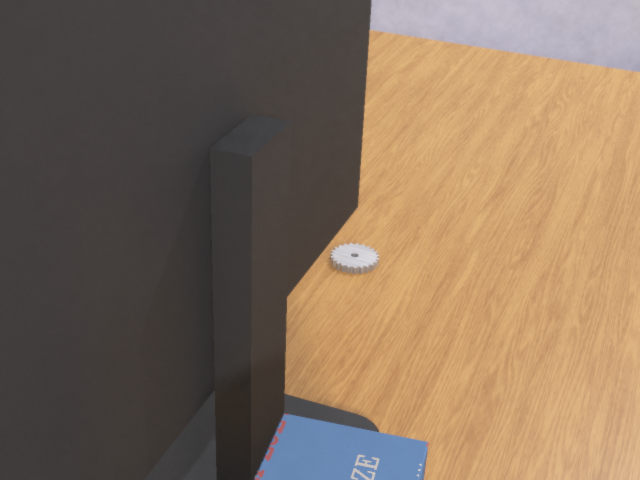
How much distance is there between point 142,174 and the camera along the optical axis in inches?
17.73

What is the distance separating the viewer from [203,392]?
58.0 cm

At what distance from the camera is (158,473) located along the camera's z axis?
67.3 centimetres

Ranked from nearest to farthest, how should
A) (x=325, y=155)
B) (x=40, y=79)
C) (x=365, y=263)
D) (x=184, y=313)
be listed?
(x=40, y=79)
(x=184, y=313)
(x=325, y=155)
(x=365, y=263)

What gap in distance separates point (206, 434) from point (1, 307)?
36.6 centimetres

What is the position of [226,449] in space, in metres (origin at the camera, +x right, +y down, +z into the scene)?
(-0.061, 0.136, 0.613)

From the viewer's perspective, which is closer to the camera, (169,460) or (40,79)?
(40,79)

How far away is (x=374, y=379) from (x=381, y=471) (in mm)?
361

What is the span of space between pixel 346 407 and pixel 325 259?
0.765ft

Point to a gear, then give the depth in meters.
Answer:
[354,258], 0.952 meters

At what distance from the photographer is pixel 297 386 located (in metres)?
0.781

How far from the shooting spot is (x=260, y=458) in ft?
2.058

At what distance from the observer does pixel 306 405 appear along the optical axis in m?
0.745

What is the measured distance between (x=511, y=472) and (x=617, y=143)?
67.9 cm

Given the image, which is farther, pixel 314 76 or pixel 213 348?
pixel 314 76

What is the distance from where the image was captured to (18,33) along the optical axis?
342 millimetres

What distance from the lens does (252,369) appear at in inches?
22.65

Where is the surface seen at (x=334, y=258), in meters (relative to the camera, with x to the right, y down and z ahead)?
(0.015, 0.019, 0.950)
